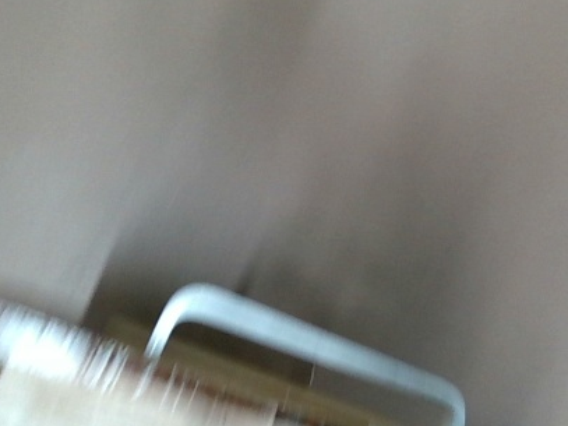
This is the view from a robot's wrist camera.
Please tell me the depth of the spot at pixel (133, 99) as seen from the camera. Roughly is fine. 41 centimetres
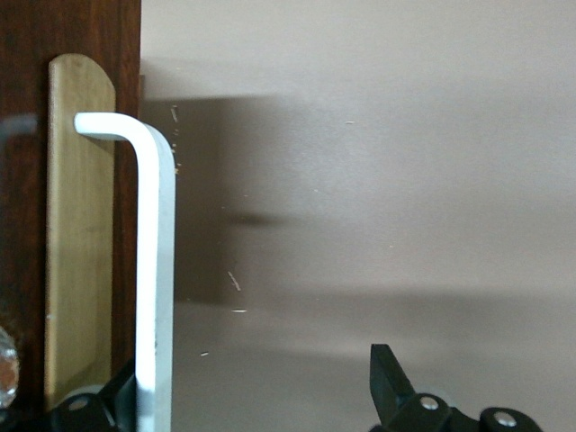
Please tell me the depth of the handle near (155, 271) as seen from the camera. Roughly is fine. 11 centimetres
